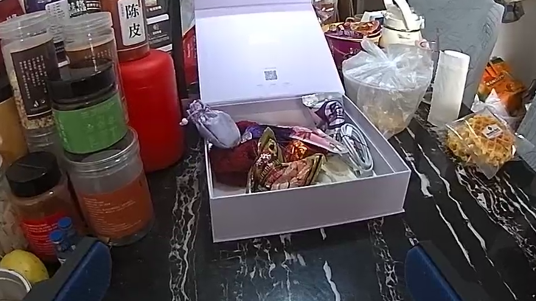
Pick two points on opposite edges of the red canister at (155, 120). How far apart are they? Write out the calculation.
True span: about 15.2 cm
Edge pixels: (144, 55), (164, 167)
Apparent span = sqrt((164 - 144)^2 + (167 - 55)^2) = 114 px
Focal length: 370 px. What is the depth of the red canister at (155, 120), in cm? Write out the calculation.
Distance = focal length * true span / apparent span = 370 * 15.2 / 114 = 49.3 cm
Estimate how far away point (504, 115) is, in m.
1.76
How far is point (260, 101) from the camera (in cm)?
55.6
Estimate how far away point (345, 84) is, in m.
0.59
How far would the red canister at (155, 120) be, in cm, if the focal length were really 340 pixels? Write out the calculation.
Distance = focal length * true span / apparent span = 340 * 15.2 / 114 = 45.3 cm
